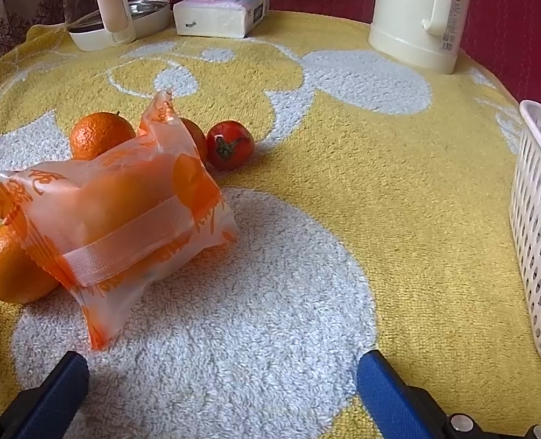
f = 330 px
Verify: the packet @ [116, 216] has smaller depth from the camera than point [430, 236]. yes
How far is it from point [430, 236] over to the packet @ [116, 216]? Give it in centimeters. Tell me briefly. The estimated distance from the packet @ [116, 216] to point [430, 236] is 14.8 centimeters.
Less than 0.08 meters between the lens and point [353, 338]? no
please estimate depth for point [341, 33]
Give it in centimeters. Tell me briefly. Measured from the camera, point [341, 33] is 40.2 centimeters away.
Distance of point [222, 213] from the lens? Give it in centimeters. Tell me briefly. The distance between the lens and point [222, 213] is 12.8 centimeters.
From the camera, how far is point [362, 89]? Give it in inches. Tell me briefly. Looking through the camera, point [362, 89] is about 10.7 inches away.
